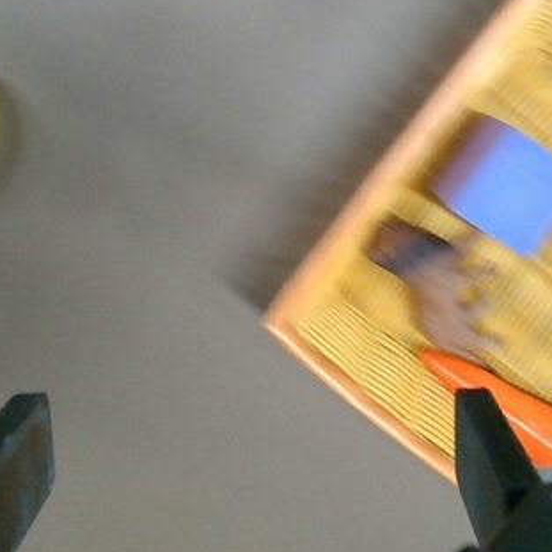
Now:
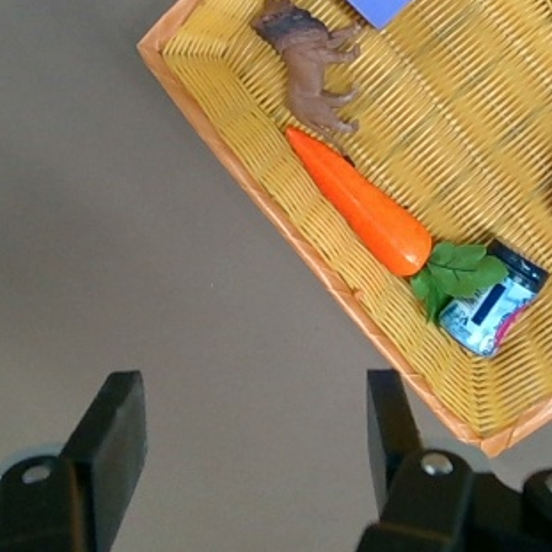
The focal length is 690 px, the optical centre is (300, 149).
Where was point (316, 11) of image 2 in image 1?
[429, 224]
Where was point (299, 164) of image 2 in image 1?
[441, 386]
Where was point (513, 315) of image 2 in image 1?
out of view
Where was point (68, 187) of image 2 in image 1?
[188, 453]
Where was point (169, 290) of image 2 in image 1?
[319, 536]
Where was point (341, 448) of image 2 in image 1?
out of view
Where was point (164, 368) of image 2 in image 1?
out of view
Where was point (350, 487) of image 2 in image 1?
out of view
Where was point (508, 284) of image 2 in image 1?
out of view
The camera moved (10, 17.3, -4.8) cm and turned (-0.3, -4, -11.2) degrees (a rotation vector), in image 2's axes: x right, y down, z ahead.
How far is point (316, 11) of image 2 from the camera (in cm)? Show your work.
Same point in image 1: (429, 224)
Lens distortion: small
Without the rotation = (429, 224) rotated by (0.3, 4, 11.2) degrees = (462, 250)
Shift in y = 250 - 11 = 239 px
Pixels from centre = 250 - 149 = 101 px
Depth = (focal length * move down - pixels from centre * move ahead) / shift = (690 * 17.3 - 101 * (-4.8)) / 239 = (11937 - (-484.8)) / 239 = 12421.8 / 239 = 52.0 cm
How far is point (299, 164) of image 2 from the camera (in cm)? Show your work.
Same point in image 1: (441, 386)
Lens distortion: small
Without the rotation = (441, 386) rotated by (0.3, 4, 11.2) degrees = (442, 413)
Shift in y = 413 - 164 = 249 px
Pixels from centre = 413 - 149 = 264 px
Depth = (focal length * move down - pixels from centre * move ahead) / shift = (690 * 17.3 - 264 * (-4.8)) / 249 = (11937 - (-1267.2)) / 249 = 13204.2 / 249 = 53.0 cm
